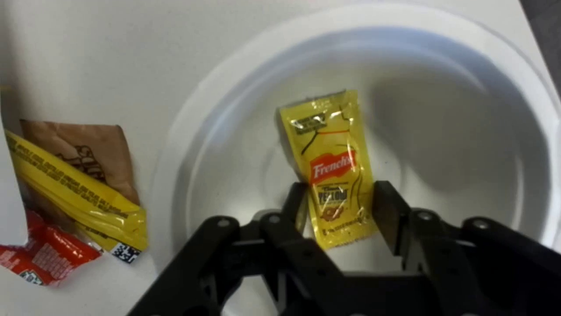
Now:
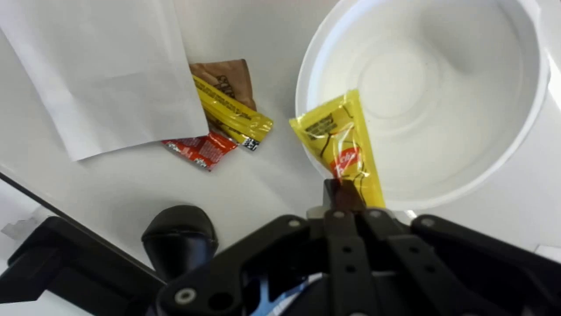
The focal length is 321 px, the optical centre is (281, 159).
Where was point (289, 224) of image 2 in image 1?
on the gripper
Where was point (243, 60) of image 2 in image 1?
[118, 128]
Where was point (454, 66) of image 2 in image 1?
[431, 172]
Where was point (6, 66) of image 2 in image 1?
out of view
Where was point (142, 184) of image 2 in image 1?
out of view
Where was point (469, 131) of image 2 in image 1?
hidden
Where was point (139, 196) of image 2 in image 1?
out of view
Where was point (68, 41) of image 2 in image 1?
out of view
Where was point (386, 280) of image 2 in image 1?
on the gripper
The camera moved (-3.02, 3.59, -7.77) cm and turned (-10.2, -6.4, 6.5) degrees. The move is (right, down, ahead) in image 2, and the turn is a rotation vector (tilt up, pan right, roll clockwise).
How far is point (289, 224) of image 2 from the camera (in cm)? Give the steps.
Match in image 1: it moves with the camera, so can't triangulate
Depth ≈ 11.8 cm
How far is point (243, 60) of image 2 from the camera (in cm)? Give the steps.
Match in image 1: (118, 128)
Lens distortion: small
With the camera's turn undone = (118, 128) rotated by (10.2, 6.4, -6.5) degrees = (152, 88)
Disparity in x = 152 - 243 = -91 px
Pixels from centre = 152 - 281 = -129 px
Depth = (focal length × move right - pixels from centre × move ahead) / disparity = (321 × (-3.02) - (-129) × (-7.77)) / (-91) = (-969.42 - 1002.33) / (-91) = -1971.75 / (-91) = 21.7 cm
